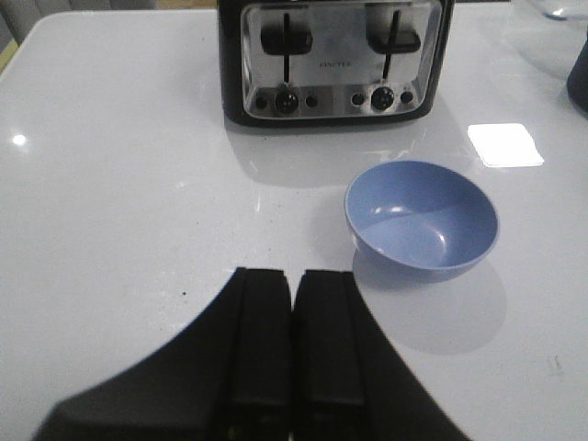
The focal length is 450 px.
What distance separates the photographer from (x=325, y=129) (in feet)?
1.888

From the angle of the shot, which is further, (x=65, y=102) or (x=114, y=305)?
(x=65, y=102)

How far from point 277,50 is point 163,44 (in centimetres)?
32.5

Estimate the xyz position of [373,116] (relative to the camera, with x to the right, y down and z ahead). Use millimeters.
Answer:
(96, -103, 551)

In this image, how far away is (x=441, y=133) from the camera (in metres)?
0.572

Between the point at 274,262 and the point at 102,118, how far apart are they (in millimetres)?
320

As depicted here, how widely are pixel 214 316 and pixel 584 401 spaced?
1.196ft

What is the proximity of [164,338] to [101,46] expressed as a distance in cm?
52.9

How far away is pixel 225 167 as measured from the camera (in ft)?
1.705

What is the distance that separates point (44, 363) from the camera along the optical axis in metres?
0.356

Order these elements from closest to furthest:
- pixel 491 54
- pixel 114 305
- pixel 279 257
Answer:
1. pixel 114 305
2. pixel 279 257
3. pixel 491 54

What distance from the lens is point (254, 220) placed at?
0.463 m

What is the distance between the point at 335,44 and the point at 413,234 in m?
0.222

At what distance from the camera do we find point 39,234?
447 millimetres

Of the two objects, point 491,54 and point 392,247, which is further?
point 491,54

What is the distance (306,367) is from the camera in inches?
3.16

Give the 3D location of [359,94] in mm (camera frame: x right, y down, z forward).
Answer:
(77, -126, 537)

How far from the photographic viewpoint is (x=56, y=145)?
0.541 meters

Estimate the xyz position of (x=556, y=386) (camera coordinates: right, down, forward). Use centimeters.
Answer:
(20.1, 14.3, 34.9)

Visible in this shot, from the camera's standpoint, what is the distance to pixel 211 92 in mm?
628

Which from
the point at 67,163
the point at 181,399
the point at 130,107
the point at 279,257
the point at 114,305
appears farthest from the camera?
the point at 130,107

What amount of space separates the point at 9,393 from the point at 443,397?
1.068 feet
